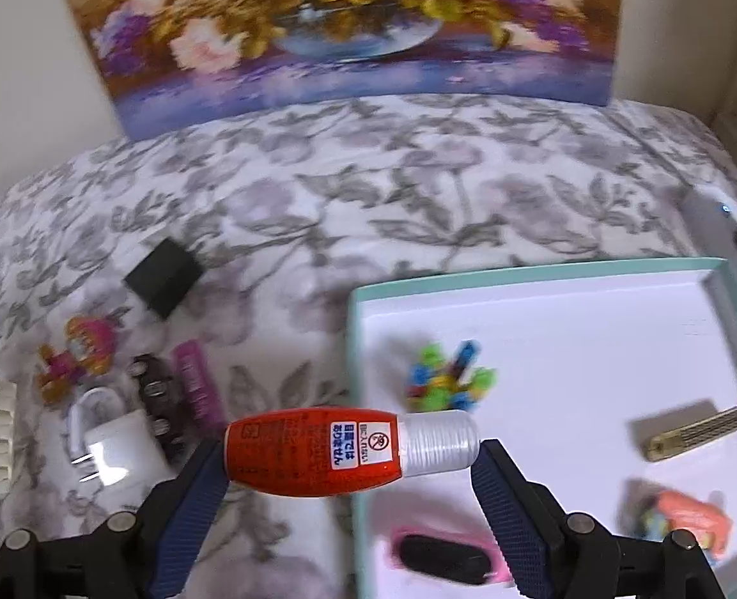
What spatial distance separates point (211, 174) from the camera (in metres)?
0.348

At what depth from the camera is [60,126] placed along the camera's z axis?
41.9cm

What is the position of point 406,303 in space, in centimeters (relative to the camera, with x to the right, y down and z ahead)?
(2.3, 0.3, 23.8)

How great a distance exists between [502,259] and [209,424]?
218mm

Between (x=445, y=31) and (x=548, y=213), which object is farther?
(x=445, y=31)

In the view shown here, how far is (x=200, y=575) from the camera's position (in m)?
0.172

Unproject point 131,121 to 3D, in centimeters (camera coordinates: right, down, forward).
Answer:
(-29.3, -23.4, 39.6)

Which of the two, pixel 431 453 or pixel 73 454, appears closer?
pixel 431 453

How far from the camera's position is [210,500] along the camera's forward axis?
8.9 cm

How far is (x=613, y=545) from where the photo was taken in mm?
58

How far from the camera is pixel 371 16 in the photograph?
1.034 ft

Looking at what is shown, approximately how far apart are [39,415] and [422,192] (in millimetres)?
370

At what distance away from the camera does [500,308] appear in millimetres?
238

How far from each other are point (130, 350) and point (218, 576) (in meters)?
0.177

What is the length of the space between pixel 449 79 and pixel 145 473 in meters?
0.436

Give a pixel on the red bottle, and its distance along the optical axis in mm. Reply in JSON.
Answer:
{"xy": [314, 449], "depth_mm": 99}

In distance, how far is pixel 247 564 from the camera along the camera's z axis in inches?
6.92

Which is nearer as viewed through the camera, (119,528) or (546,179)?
(119,528)
